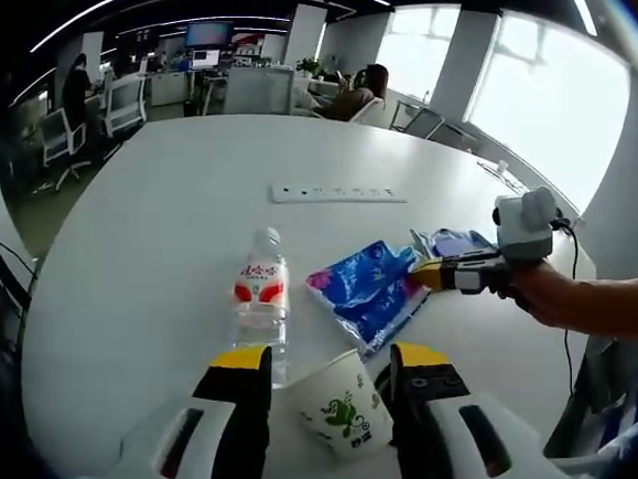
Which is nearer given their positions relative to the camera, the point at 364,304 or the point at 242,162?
the point at 364,304

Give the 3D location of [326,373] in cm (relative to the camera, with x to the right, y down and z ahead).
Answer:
(0.4, 9.6, 14.7)

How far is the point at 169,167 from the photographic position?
0.422m

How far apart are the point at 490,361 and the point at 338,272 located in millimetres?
257

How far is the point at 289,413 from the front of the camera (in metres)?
0.166

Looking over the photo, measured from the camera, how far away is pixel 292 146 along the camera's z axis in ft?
1.961

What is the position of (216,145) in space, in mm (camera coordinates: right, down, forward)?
(-270, -246, 531)

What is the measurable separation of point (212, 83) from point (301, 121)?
8.615 feet

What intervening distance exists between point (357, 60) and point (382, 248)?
5404 mm

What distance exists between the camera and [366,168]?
1.895ft

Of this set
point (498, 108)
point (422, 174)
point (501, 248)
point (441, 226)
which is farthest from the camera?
point (498, 108)

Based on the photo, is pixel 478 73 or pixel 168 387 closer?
pixel 168 387

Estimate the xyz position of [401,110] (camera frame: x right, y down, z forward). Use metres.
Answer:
(1.091, -1.749, 2.660)

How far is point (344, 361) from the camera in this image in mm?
158

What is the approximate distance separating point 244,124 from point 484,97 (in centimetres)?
275.7

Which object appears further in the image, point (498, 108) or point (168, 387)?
point (498, 108)

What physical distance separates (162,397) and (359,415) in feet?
0.588

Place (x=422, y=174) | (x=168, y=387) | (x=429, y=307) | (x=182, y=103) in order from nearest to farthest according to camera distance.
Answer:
(x=168, y=387)
(x=429, y=307)
(x=422, y=174)
(x=182, y=103)

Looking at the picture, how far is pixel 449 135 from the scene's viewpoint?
6.574 ft

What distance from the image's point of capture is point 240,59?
413.3cm

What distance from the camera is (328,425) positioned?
12.7 cm

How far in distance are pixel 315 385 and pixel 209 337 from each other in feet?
0.413

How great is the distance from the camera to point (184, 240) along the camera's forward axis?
11.38 inches
